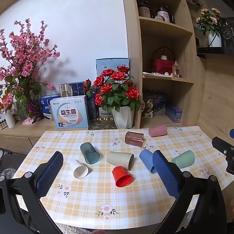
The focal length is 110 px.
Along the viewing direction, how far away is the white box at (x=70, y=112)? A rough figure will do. 0.75 meters
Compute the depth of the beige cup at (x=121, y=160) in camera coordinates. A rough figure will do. 0.41 meters
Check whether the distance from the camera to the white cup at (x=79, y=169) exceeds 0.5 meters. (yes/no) no
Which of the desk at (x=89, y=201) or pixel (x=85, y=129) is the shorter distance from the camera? the desk at (x=89, y=201)
